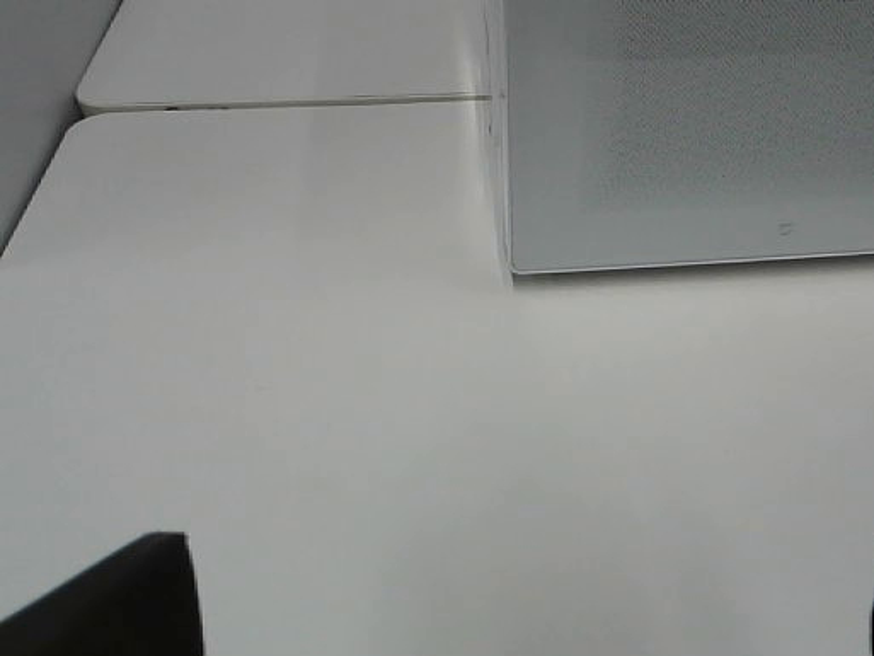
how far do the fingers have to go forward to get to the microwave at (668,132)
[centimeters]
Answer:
That'd be 34.3 cm.
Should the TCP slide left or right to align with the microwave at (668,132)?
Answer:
Hmm, right.
